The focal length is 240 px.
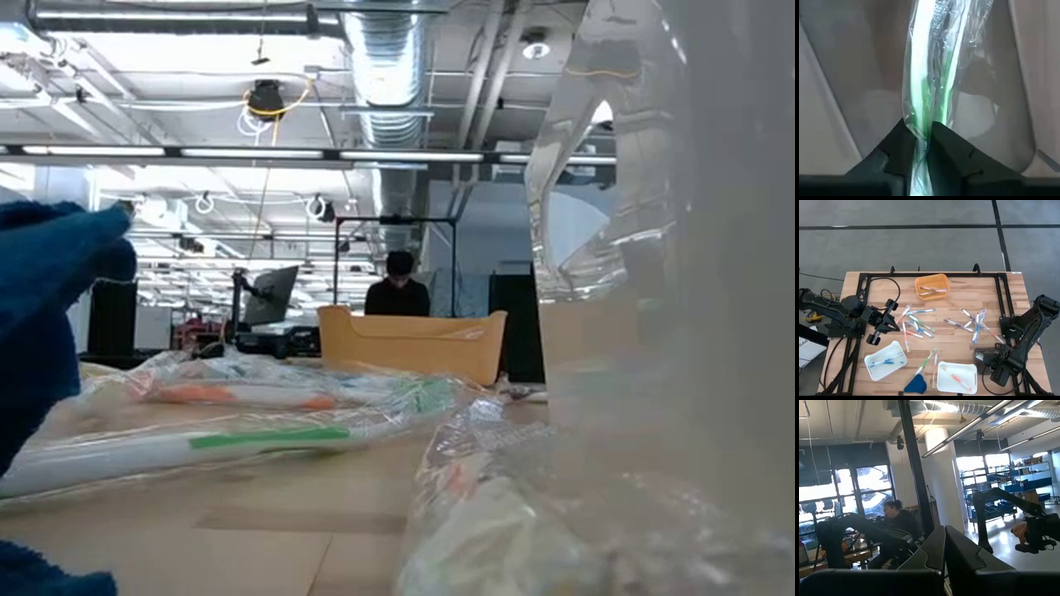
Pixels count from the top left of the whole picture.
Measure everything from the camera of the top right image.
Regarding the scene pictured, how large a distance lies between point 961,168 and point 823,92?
0.374ft

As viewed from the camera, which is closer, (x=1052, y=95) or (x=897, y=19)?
(x=897, y=19)

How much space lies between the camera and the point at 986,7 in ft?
0.479

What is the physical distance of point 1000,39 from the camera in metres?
0.154

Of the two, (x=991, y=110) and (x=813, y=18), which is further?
(x=991, y=110)

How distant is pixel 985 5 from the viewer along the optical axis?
14.6 cm

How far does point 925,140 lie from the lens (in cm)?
9.5

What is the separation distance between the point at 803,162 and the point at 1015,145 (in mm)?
153

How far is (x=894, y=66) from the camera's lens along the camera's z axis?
0.488 feet

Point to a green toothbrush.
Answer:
(935, 49)

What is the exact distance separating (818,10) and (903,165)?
0.369 ft

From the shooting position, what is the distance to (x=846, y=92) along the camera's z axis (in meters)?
0.149

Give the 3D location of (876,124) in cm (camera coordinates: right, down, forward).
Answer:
(-3.7, 1.8, 16.0)

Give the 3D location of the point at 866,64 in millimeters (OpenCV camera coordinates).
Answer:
(-40, -21, 145)

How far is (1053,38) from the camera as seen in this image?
0.159 meters

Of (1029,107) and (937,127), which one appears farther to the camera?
(1029,107)

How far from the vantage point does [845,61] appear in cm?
14.2

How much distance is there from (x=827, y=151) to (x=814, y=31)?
0.271ft
